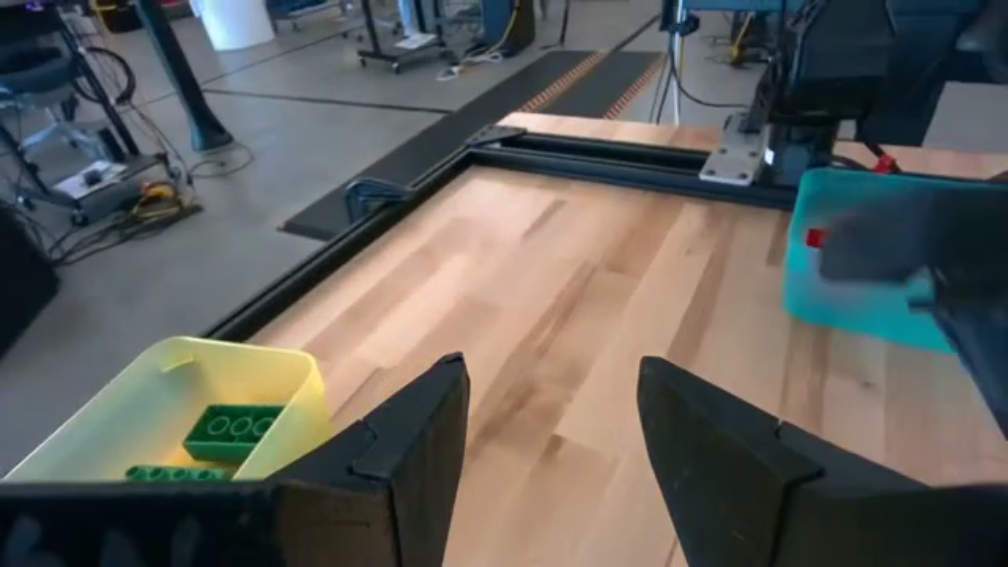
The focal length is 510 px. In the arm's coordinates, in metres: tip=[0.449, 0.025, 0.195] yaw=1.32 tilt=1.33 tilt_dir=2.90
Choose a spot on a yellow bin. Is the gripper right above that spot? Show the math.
Yellow bin: at (191, 372)
Spot straight below the gripper: below the image
Offset right in the image ≈ -0.232 m
Offset up in the image ≈ 0.170 m
Image right, in the arm's axes = (cos(yaw), sin(yaw)) = (cos(1.32), sin(1.32)) = (0.248, 0.969)
Image up, in the arm's axes = (-sin(yaw), cos(yaw)) = (-0.969, 0.248)
Move = offset right * image right + offset up * image up = -0.232 * (0.248, 0.969) + 0.170 * (-0.969, 0.248) = (-0.222, -0.183) m
New position = tip + move = (0.449, 0.025) + (-0.222, -0.183) = (0.227, -0.158) m
Length of the move = sqrt((-0.222)^2 + (-0.183)^2) = 0.288 m
Lined up (within 0.02 m)? 0.288 >= 0.02, so no
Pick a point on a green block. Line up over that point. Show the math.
Green block: at (232, 426)
Spot straight below the gripper: below the image
Offset right in the image ≈ -0.195 m
Offset up in the image ≈ 0.137 m
Image right, in the arm's axes = (cos(yaw), sin(yaw)) = (cos(1.32), sin(1.32)) = (0.248, 0.969)
Image up, in the arm's axes = (-sin(yaw), cos(yaw)) = (-0.969, 0.248)
Move = offset right * image right + offset up * image up = -0.195 * (0.248, 0.969) + 0.137 * (-0.969, 0.248) = (-0.181, -0.155) m
New position = tip + move = (0.449, 0.025) + (-0.181, -0.155) = (0.268, -0.130) m
Length of the move = sqrt((-0.181)^2 + (-0.155)^2) = 0.238 m
Already lined up (within 0.02 m)? 0.238 >= 0.02, so no
